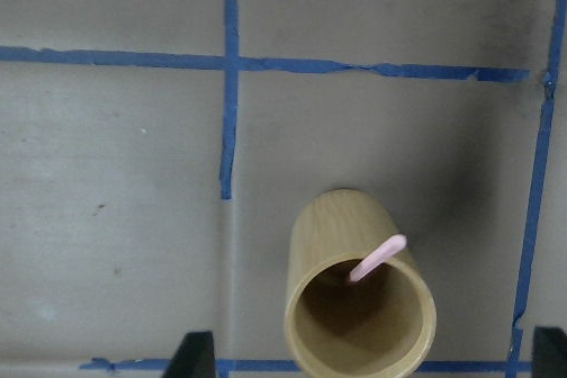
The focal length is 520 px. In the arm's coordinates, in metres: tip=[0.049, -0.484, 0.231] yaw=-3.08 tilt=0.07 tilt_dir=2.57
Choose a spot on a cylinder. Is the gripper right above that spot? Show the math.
Cylinder: pixel (360, 335)
Spot straight below the gripper: (333, 194)
Offset right in the image ≈ 0.013 m
Offset up in the image ≈ -0.082 m
Image right, in the arm's axes = (cos(yaw), sin(yaw)) = (cos(-3.08), sin(-3.08)) = (-0.998, -0.062)
Image up, in the arm's axes = (-sin(yaw), cos(yaw)) = (0.062, -0.998)
Move = offset right × image right + offset up × image up = 0.013 × (-0.998, -0.062) + (-0.082) × (0.062, -0.998) = (-0.018, 0.081) m
New position = tip + move = (0.049, -0.484) + (-0.018, 0.081) = (0.031, -0.403) m
Distance to move = √((-0.018)² + 0.081²) = 0.083 m
Lined up (within 0.02 m)? 0.083 ≥ 0.02, so no
